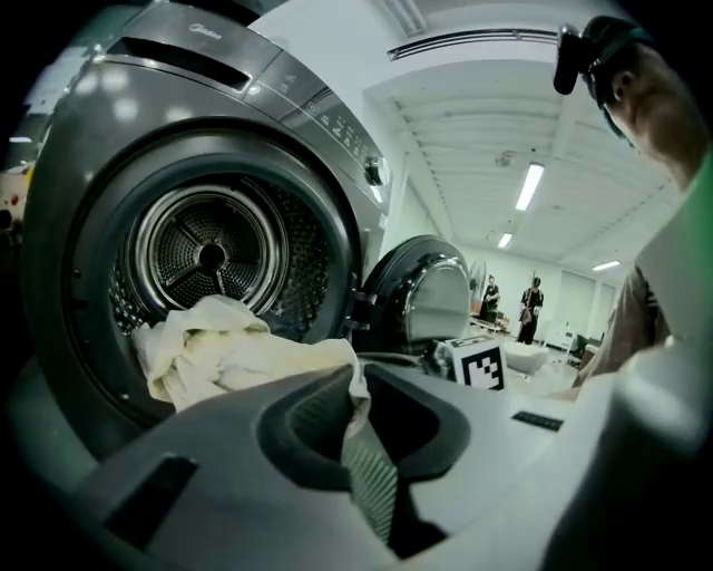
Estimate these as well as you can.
<question>How much distance separates the camera from the surface at (457, 358)?
a) 7 cm b) 15 cm</question>
<answer>b) 15 cm</answer>
<question>Taking depth into account, what's the distance between the surface at (457, 358) and the surface at (294, 244)?
a) 65 cm b) 42 cm</question>
<answer>a) 65 cm</answer>
<question>How far back from the lens is the surface at (470, 146)?
a) 25 cm b) 87 cm c) 46 cm d) 164 cm</question>
<answer>d) 164 cm</answer>
<question>is the surface at (294, 244) further away than 100 cm from cam
a) No b) Yes</question>
<answer>a) No</answer>
<question>What is the depth value of the surface at (390, 136)?
a) 108 cm b) 165 cm</question>
<answer>b) 165 cm</answer>
